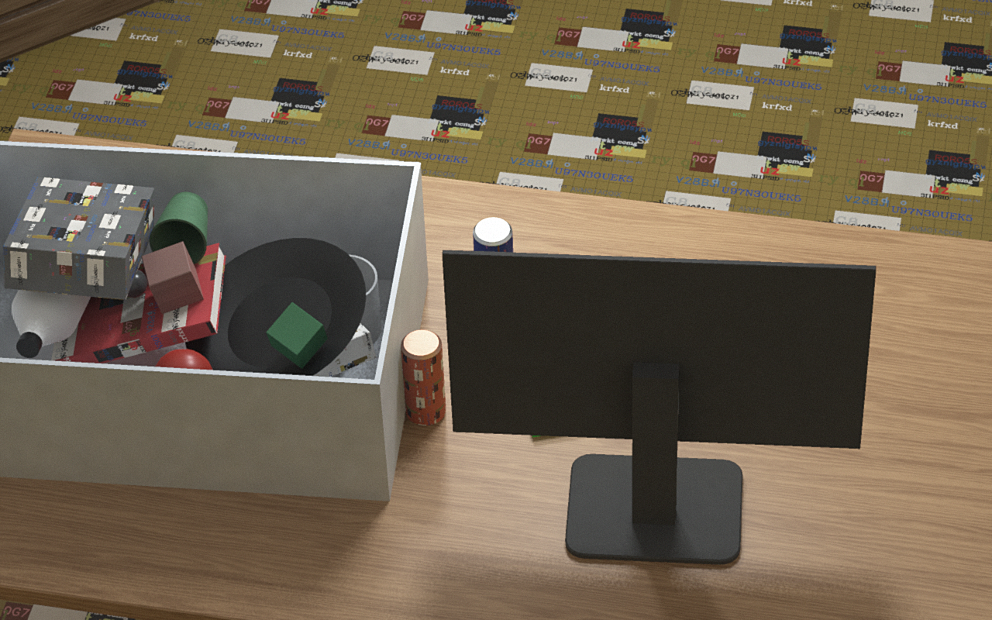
how wide the box at (79,238) is? In metres, please. Roughly is fine.
0.2
0.04 metres wide hole, the block at (172,277) pass or not
nope
